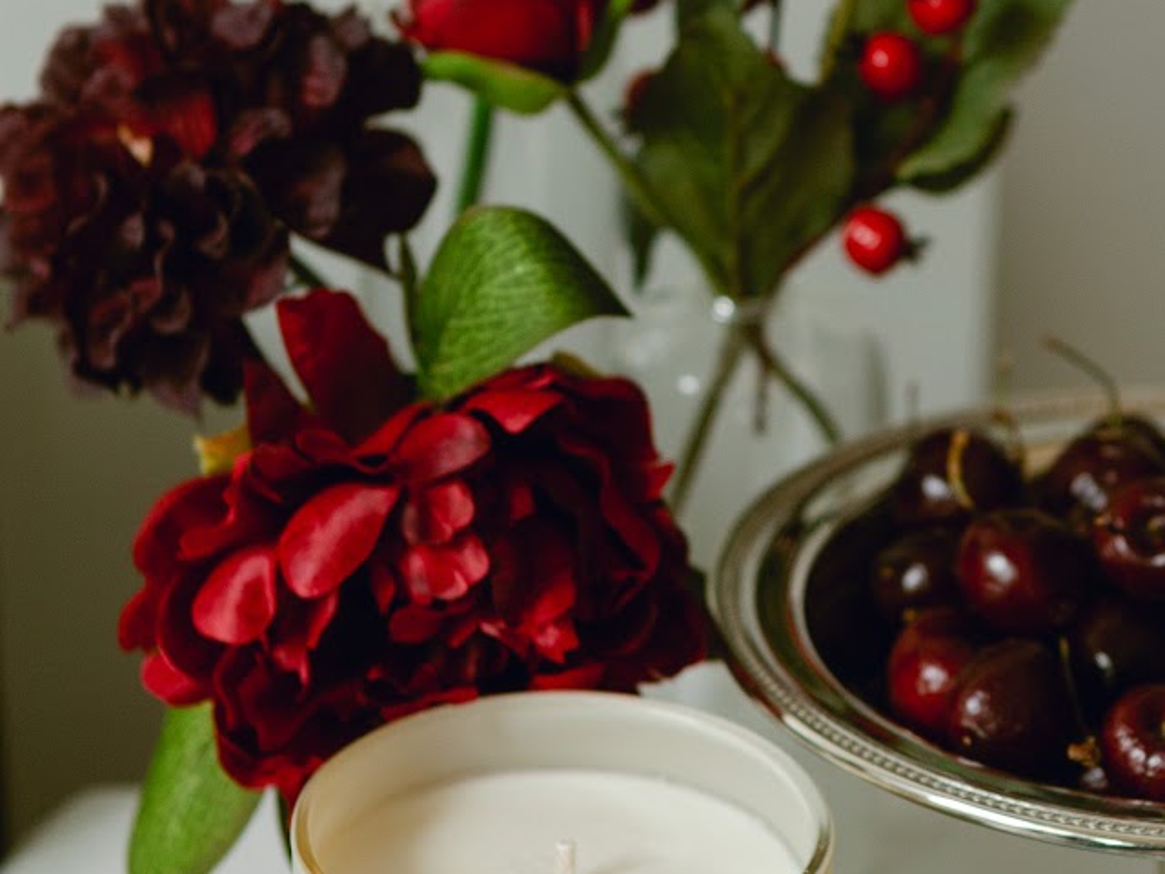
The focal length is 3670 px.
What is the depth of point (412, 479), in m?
0.592
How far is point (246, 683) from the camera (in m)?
0.596
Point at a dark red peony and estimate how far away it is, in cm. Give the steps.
Pixel: (410, 554)
Endpoints: (126, 612), (661, 501)
Size in pixels = sqrt((661 - 126)^2 + (612 - 501)^2) = 546 px
Real size: about 8.9 cm
Depth = focal length * real size / size in pixels = 3670 * 8.9 / 546 = 59.8 cm
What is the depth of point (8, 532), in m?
0.886
